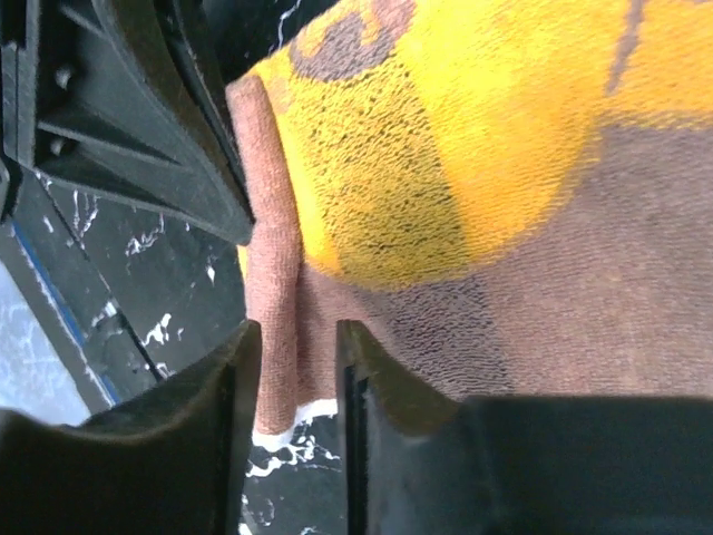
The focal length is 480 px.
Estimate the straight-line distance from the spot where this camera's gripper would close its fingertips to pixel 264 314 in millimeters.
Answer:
32

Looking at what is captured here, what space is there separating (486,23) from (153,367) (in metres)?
0.27

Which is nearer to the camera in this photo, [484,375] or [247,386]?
[247,386]

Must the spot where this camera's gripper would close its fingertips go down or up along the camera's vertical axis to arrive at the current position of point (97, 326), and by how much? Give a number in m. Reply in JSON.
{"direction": "down", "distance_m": 0.022}

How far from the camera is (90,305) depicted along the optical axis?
32.1 cm

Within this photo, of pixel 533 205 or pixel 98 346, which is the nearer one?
pixel 533 205

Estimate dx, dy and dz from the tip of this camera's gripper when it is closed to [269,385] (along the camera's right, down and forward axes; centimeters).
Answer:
(-1.4, 2.4, 2.7)

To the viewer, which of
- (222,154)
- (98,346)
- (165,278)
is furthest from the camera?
(98,346)

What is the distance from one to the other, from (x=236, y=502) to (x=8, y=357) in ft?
1.65

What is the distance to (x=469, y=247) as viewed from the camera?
13.8cm

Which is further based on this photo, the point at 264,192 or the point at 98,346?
the point at 98,346

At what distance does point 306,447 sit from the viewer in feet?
0.76

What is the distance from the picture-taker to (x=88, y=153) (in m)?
0.16

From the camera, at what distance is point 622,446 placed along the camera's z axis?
34mm

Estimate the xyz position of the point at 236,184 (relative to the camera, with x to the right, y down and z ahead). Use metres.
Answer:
(-0.043, -0.030, 0.170)

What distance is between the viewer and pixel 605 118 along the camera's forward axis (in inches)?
4.30

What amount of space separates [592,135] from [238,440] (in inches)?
3.99

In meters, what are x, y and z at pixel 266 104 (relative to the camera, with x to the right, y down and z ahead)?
(-0.029, -0.053, 0.157)

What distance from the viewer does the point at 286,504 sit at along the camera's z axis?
25.7cm

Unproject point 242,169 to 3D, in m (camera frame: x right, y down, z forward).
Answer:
(-0.040, -0.034, 0.168)

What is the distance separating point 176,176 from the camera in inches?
6.47

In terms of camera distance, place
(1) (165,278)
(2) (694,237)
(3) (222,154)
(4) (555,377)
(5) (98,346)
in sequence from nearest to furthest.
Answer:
(2) (694,237) < (4) (555,377) < (3) (222,154) < (1) (165,278) < (5) (98,346)

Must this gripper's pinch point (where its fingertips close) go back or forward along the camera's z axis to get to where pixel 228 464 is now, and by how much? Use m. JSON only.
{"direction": "back", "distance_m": 0.065}

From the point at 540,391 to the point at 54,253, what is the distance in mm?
331

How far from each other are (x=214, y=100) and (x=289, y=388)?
0.10 metres

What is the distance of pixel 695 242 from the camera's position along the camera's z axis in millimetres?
106

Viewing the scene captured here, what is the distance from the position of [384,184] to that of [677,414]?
0.11 meters
